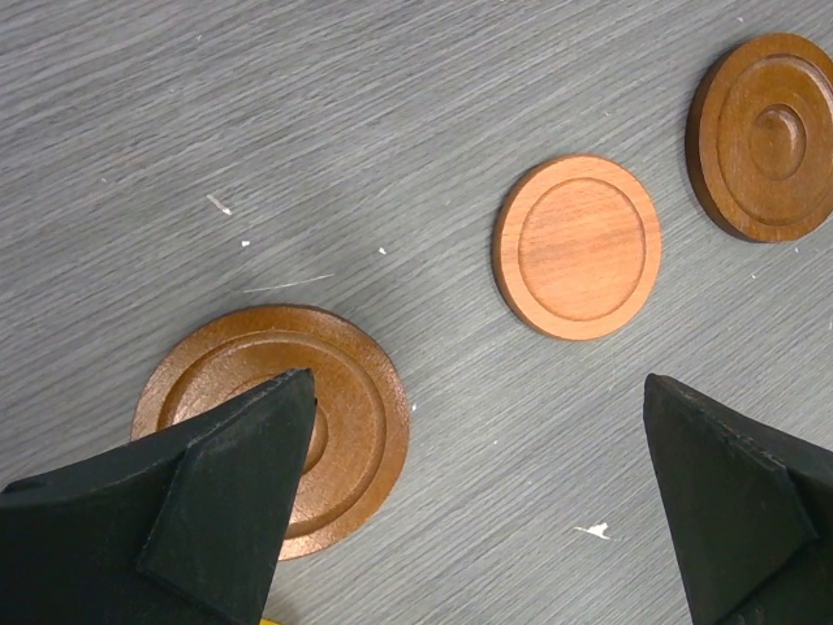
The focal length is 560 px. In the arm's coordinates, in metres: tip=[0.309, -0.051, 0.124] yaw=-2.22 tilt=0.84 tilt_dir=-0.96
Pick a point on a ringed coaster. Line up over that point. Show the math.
Ringed coaster: pixel (772, 111)
Going straight down, the gripper lands at: (401, 334)
Error right in the picture ≈ 0.200 m
Error up in the picture ≈ 0.114 m
Picture right, in the arm's axes = (cos(yaw), sin(yaw)) = (cos(-2.22), sin(-2.22)) = (-0.605, -0.797)
Picture up, in the arm's axes = (-sin(yaw), cos(yaw)) = (0.797, -0.605)
Move = error right × picture right + error up × picture up = 0.200 × (-0.605, -0.797) + 0.114 × (0.797, -0.605) = (-0.030, -0.228) m
Goal = tip + move = (0.309, -0.051) + (-0.030, -0.228) = (0.279, -0.279) m
Distance to move = √((-0.030)² + (-0.228)²) = 0.230 m
Already lined up (within 0.02 m)? 0.230 ≥ 0.02, so no
